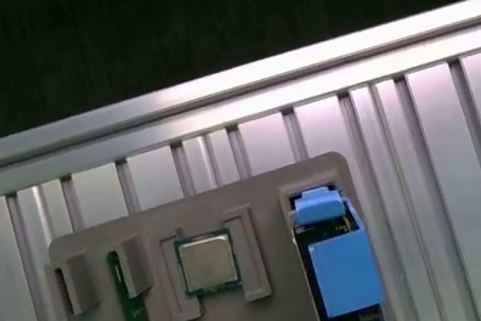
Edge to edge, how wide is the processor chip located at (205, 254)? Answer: 3.4 centimeters
